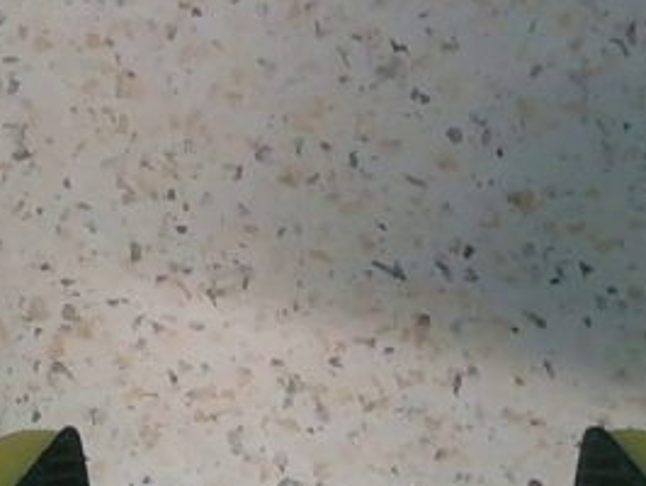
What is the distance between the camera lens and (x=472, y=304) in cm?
14.5

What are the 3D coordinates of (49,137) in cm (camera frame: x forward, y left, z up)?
(15.8, 4.6, 1.8)

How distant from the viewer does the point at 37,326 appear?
0.533 ft

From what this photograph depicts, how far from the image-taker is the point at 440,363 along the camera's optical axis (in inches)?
5.79

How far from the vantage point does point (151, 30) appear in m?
0.152

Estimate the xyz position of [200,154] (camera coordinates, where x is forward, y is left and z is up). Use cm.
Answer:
(15.3, 2.0, 1.4)

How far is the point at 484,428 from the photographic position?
0.146m

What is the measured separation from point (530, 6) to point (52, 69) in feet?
0.259

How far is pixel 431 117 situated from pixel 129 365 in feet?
0.209

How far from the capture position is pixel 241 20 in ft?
0.487

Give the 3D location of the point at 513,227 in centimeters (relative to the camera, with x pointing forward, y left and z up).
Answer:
(14.2, -2.8, 0.3)

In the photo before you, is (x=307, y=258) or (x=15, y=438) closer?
(x=15, y=438)

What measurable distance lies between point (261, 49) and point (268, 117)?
1.1cm

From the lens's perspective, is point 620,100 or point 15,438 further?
point 620,100

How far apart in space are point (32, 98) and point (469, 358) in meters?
0.083

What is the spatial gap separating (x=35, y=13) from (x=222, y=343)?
0.208 ft

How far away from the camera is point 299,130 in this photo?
0.148 m

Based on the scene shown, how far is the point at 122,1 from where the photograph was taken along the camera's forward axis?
0.502 ft

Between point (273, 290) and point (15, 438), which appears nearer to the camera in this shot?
point (15, 438)

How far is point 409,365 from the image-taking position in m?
0.148
